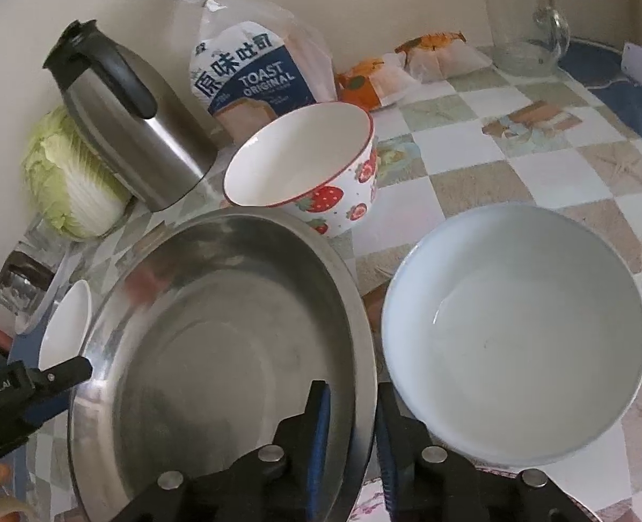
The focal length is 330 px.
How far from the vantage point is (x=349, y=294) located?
0.135 metres

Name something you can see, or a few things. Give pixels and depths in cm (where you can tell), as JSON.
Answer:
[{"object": "napa cabbage", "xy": [68, 178]}, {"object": "toast bag", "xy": [256, 71], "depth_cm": 27.9}, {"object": "pale blue bowl", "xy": [514, 334], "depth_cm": 13.4}, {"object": "glass mug", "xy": [525, 28]}, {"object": "wide steel plate", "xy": [235, 345], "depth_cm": 18.6}, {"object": "steel thermos jug", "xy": [128, 124], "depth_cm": 31.2}]

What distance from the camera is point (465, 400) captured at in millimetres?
121

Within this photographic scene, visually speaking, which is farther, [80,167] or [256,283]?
[80,167]

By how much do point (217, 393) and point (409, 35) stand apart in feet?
1.563

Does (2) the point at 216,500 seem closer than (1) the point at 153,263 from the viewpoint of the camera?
Yes

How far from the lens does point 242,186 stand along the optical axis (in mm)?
239

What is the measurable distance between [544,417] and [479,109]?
27.7 centimetres

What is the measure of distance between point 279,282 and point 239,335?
1.60 inches

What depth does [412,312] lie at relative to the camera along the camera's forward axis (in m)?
0.140

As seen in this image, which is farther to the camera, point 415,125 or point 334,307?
point 415,125

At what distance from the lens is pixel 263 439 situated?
14.6cm

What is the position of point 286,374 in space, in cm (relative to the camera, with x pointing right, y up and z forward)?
(-1.8, -5.7, 16.2)

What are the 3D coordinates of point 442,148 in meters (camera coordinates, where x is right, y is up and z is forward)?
(0.100, 0.097, 0.254)

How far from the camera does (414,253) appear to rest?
143 millimetres

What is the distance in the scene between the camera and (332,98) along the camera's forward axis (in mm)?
319

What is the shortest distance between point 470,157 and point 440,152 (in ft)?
0.086

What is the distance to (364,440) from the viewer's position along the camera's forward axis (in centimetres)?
9.9
